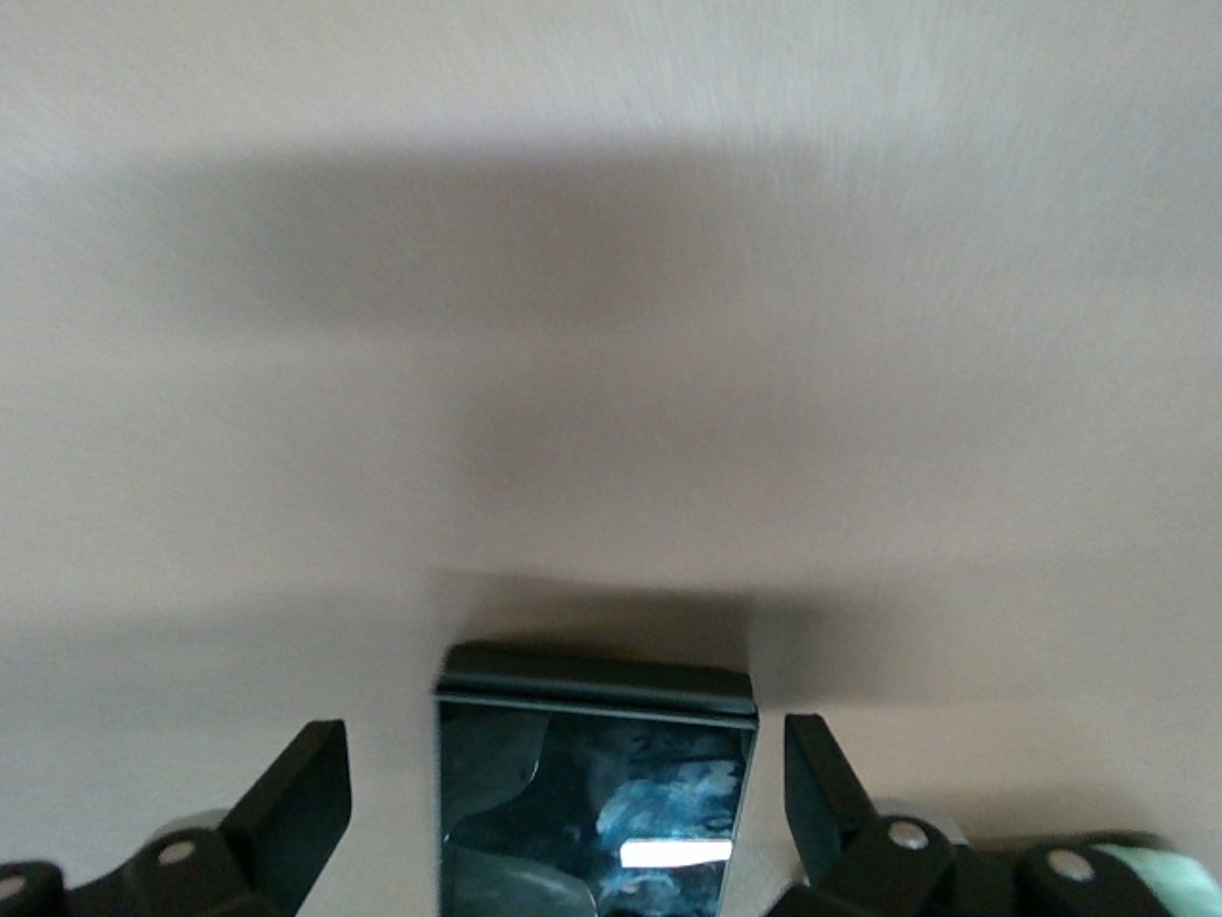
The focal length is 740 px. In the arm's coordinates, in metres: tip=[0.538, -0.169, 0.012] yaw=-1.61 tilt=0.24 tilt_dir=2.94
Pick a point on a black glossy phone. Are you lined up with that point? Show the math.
Black glossy phone: pixel (590, 795)
Spot straight below the gripper: (567, 730)
Error right in the picture ≈ 0.005 m
Error up in the picture ≈ -0.014 m
Picture right, in the arm's axes = (cos(yaw), sin(yaw)) = (cos(-1.61), sin(-1.61)) = (-0.039, -0.999)
Picture up, in the arm's axes = (-sin(yaw), cos(yaw)) = (0.999, -0.039)
Move = error right * picture right + error up * picture up = 0.005 * (-0.039, -0.999) + (-0.014) * (0.999, -0.039) = (-0.014, -0.004) m
New position = tip + move = (0.538, -0.169) + (-0.014, -0.004) = (0.524, -0.173) m
Distance to move = sqrt((-0.014)^2 + (-0.004)^2) = 0.015 m
Lined up (within 0.02 m)? 0.015 < 0.02, so yes
